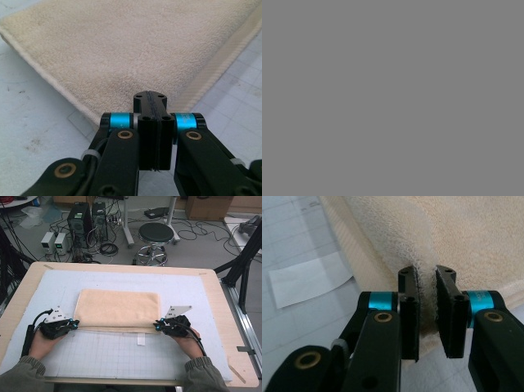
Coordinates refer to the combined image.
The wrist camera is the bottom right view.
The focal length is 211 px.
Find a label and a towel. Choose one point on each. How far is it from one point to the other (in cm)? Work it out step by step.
Label: at (306, 284), depth ≈ 13.6 cm
Towel: at (511, 222), depth ≈ 15.2 cm
Difference across the image ≈ 14.8 cm
Depth difference = 15.2 - 13.6 = 1.6 cm
Straight-line distance = √(difference across the image² + depth difference²) = √(14.8² + 1.6²) = 14.9 cm
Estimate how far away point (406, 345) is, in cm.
8.0
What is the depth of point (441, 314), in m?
0.091
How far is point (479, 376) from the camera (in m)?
0.069
